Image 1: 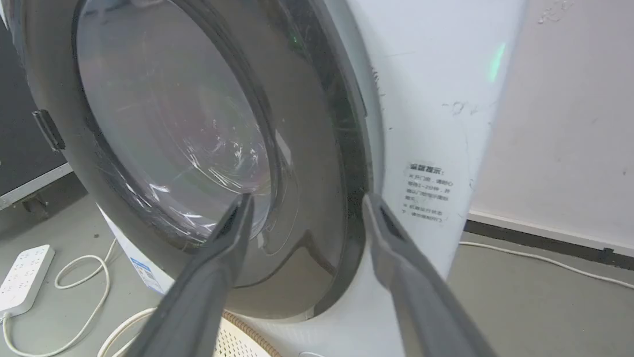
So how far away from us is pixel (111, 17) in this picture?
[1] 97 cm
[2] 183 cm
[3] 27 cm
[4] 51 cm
[3]
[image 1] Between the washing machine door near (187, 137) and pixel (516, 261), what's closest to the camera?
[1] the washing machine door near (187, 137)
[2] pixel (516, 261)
[1]
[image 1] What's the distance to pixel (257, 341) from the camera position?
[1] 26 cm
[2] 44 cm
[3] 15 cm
[2]
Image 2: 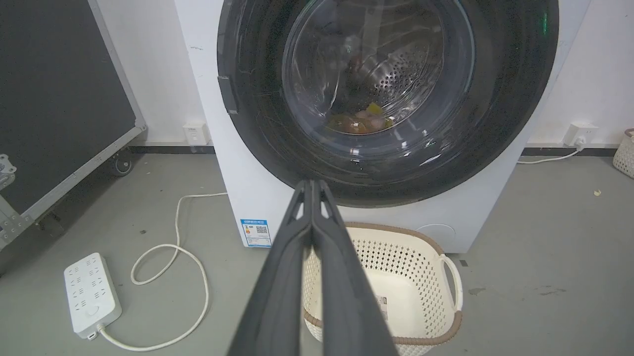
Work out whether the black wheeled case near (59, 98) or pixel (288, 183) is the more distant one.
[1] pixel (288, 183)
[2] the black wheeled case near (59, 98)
[2]
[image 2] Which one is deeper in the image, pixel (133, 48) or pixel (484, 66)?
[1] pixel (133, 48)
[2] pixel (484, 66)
[1]
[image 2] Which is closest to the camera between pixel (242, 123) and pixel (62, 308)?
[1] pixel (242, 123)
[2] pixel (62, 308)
[1]
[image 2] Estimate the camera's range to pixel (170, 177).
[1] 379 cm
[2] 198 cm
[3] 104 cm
[3]
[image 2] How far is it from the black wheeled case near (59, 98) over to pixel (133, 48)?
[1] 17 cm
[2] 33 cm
[2]
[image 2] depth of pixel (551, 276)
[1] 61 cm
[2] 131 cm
[1]
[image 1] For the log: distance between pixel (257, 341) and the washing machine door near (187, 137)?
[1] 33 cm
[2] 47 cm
[1]
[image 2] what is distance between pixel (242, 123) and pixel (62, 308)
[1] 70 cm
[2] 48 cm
[1]
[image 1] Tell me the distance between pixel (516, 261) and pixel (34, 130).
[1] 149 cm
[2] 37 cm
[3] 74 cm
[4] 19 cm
[1]
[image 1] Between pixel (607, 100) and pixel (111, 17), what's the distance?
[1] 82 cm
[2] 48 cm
[1]
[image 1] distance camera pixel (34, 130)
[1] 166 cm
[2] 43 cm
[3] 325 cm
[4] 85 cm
[4]
